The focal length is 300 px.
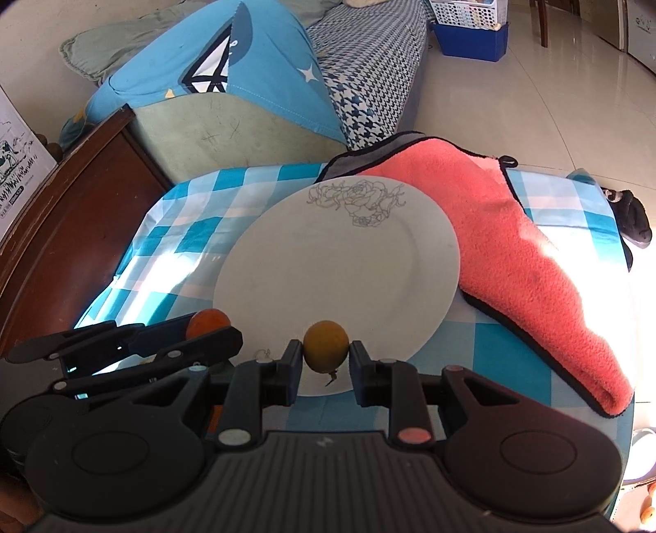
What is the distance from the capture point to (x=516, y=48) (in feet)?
3.71

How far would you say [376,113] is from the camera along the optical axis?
0.42m

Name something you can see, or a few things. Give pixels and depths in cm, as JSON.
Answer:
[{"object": "smaller yellow-orange fruit", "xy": [326, 346], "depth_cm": 13.3}]

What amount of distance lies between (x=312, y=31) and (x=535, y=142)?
0.80 m

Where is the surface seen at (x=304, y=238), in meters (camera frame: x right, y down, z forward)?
(-0.017, -0.034, 0.274)

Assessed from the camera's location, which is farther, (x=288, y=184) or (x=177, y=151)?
(x=177, y=151)

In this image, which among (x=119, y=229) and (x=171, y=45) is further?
(x=119, y=229)

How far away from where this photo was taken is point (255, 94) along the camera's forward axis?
0.30 metres

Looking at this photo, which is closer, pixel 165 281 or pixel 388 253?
pixel 388 253

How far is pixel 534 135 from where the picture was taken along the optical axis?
2.332ft

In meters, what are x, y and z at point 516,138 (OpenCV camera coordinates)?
(0.590, -0.417, 0.726)

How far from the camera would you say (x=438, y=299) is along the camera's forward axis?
0.18 m

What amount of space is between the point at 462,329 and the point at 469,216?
8.2 cm

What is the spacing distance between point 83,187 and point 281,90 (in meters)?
0.30

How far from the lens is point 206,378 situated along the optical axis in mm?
85

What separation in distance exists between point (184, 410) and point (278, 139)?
1.151 ft

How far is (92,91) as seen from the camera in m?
0.48

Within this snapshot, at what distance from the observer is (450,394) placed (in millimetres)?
75
